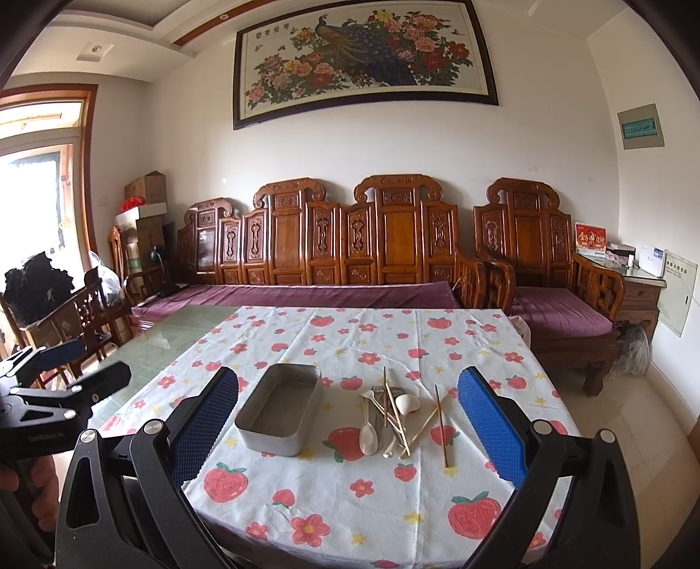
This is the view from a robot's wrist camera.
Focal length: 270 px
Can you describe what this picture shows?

A living room with carved wooden seating and a large framed picture on the wall, seen from behind gripper jaws facing a table with a metal tin, a spoon and some thin sticks on it.

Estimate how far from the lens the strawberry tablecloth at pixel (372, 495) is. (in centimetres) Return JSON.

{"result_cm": 31.4}

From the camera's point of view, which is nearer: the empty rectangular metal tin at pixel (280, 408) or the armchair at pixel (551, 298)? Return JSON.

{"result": "empty rectangular metal tin"}

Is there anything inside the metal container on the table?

No, the metal container is empty.

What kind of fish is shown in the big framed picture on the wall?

It isn't a fish; the framed picture shows a peacock among flowers.

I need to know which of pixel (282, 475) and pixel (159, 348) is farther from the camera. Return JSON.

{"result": "pixel (159, 348)"}

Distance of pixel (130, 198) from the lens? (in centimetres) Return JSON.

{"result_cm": 168.9}

